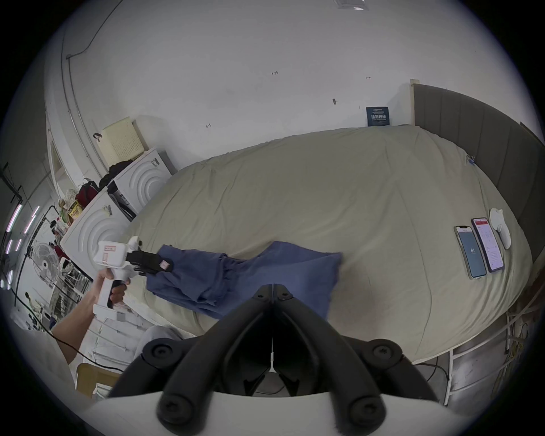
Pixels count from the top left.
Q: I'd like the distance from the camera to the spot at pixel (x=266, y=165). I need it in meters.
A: approximately 0.724 meters
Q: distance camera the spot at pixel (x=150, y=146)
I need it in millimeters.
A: approximately 1324 millimeters
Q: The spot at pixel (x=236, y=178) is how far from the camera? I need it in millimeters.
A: approximately 718 millimeters
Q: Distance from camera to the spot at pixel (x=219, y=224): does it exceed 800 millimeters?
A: no
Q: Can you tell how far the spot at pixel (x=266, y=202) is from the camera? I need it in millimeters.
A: approximately 505 millimeters
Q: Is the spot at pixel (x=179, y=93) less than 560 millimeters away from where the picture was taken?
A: no
